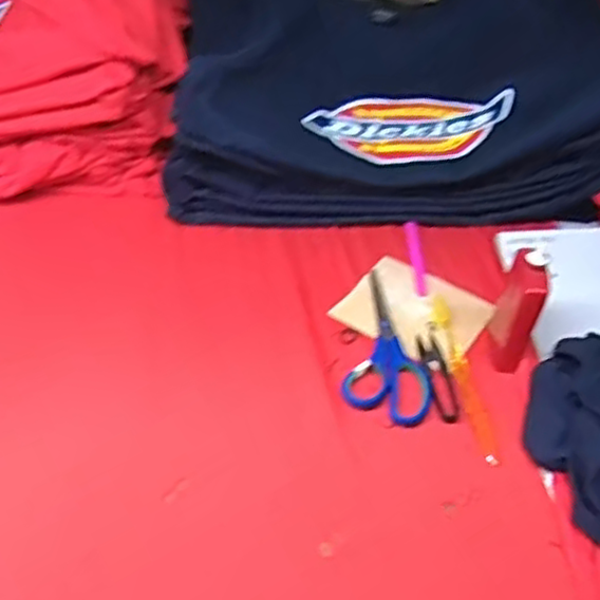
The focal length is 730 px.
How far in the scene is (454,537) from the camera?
540 mm

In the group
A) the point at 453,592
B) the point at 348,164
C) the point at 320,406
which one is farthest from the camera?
the point at 348,164

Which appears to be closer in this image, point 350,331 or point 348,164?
point 350,331

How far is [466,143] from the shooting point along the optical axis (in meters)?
0.81

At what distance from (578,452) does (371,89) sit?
51.1cm

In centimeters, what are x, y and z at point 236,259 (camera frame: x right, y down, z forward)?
(-6.4, -4.0, 73.2)

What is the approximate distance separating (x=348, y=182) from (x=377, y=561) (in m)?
0.39

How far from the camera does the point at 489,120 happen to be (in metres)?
0.82

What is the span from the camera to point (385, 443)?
1.937 ft

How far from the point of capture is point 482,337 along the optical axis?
669mm

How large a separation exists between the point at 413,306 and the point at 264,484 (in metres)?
0.24

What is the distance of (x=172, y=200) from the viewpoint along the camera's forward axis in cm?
77.9

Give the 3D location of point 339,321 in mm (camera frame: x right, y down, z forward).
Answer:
(37, 21, 689)

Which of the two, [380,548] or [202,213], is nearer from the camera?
[380,548]

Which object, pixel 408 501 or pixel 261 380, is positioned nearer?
pixel 408 501

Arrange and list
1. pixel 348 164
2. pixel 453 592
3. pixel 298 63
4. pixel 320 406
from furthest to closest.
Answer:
pixel 298 63, pixel 348 164, pixel 320 406, pixel 453 592

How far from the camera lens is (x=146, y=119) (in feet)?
2.48

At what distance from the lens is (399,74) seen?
90.1cm

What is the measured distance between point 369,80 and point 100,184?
0.34 meters

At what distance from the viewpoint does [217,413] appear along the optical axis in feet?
1.99

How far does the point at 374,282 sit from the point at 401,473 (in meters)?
0.21

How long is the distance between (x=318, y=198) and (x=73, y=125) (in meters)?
0.26

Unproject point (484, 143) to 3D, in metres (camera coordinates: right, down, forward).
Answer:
(0.195, -0.165, 0.792)
